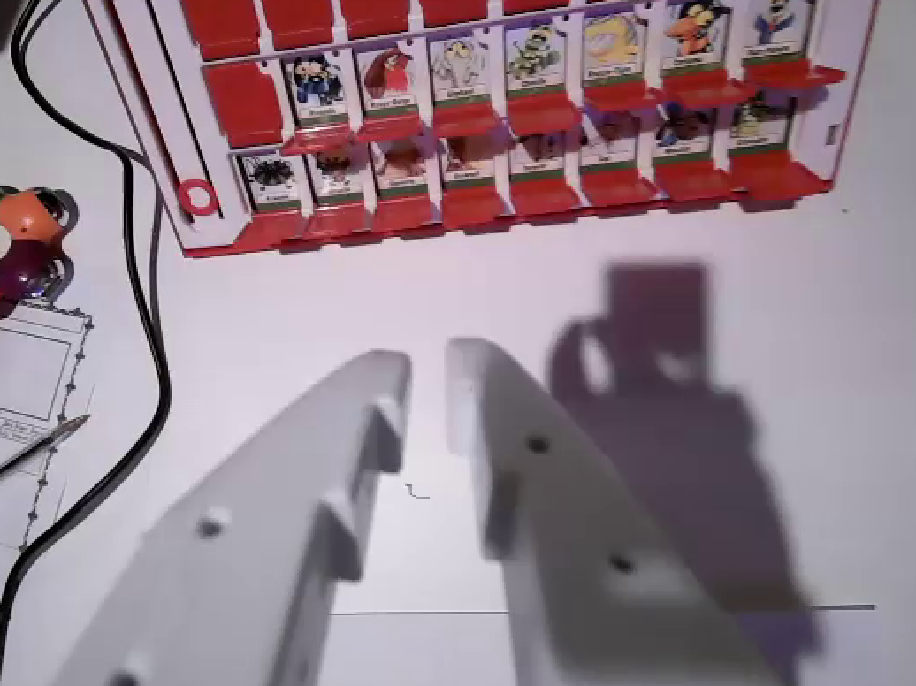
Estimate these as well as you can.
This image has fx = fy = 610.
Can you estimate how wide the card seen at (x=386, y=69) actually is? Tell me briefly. roughly 2 cm
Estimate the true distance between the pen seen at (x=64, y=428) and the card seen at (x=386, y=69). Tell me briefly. It's about 24 cm.
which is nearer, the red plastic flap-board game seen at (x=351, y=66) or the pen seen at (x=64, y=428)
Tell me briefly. That would be the red plastic flap-board game.
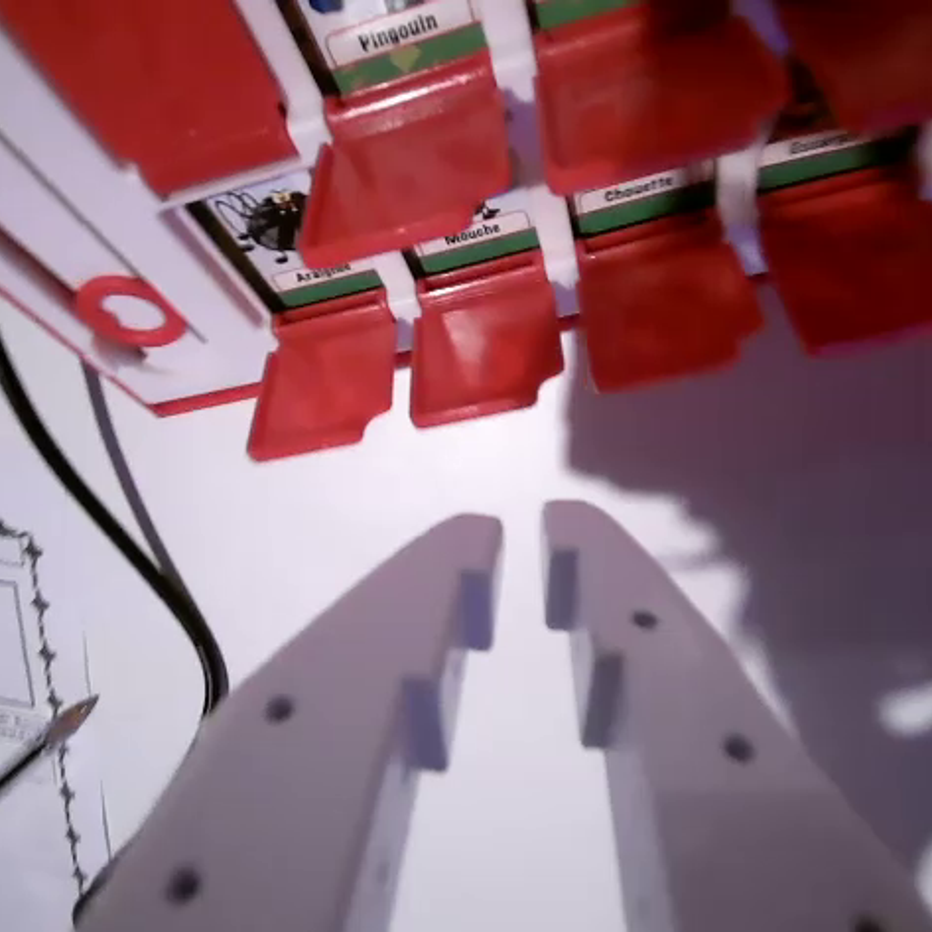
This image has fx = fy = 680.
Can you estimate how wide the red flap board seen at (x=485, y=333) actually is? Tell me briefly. roughly 3 cm
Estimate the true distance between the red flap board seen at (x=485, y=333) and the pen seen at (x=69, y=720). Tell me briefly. It's about 17 cm.
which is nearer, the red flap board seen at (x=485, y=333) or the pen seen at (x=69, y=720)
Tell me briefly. That would be the red flap board.
